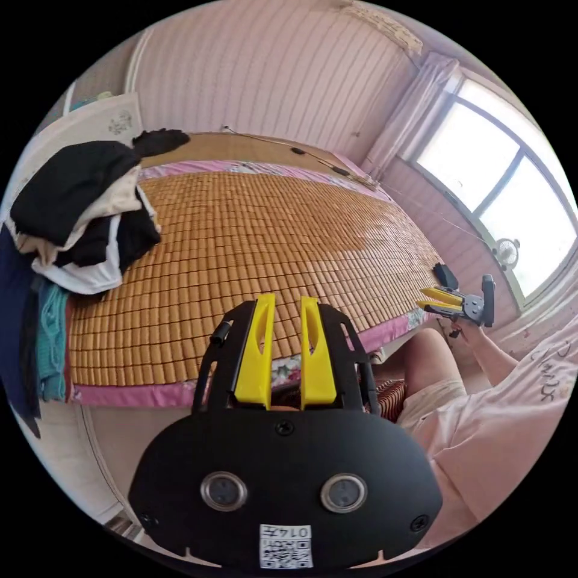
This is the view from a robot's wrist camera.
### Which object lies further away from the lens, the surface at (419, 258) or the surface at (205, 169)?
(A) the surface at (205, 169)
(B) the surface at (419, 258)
B

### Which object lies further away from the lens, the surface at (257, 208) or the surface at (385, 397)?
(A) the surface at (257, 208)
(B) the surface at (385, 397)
A

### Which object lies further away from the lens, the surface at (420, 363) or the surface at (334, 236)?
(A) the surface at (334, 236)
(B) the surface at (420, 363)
A

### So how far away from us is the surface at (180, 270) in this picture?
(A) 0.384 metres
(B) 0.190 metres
A

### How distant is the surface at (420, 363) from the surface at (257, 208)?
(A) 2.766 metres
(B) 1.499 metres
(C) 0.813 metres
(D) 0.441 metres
C

